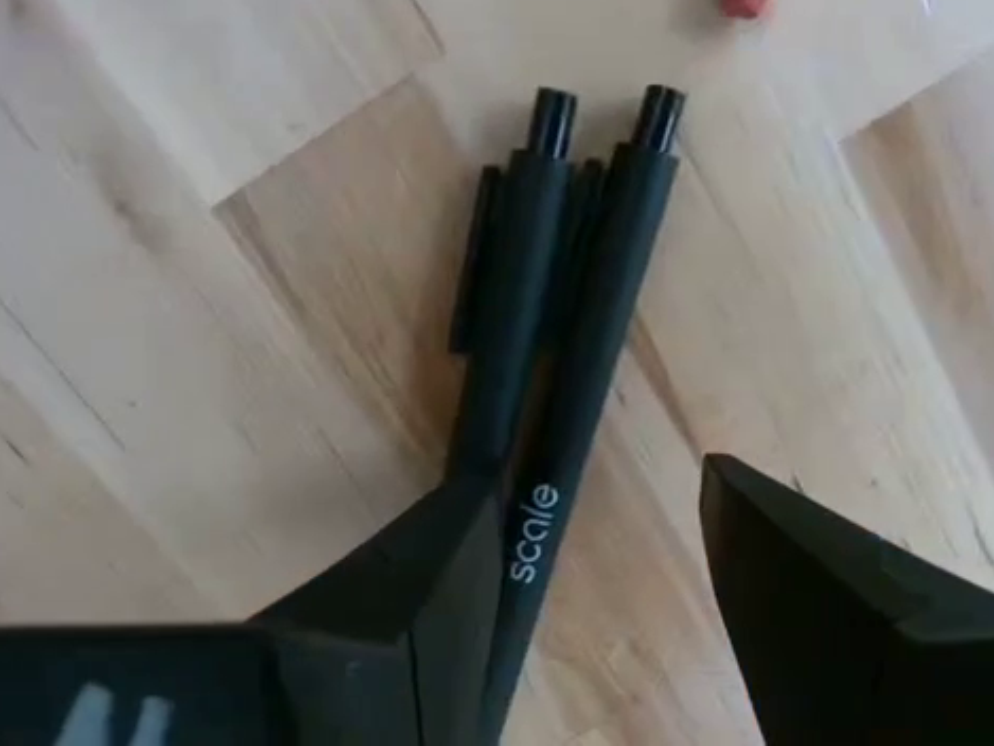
### How should I move — left/right, up/down — so the gripper aims at the pen near column 575, row 410?
Left: 0.5 centimetres and up: 1.1 centimetres

### From where this photo was taken, how far away is the pen near column 575, row 410?
Options: 72.6 centimetres | 20.5 centimetres | 10.9 centimetres | 38.5 centimetres
10.9 centimetres

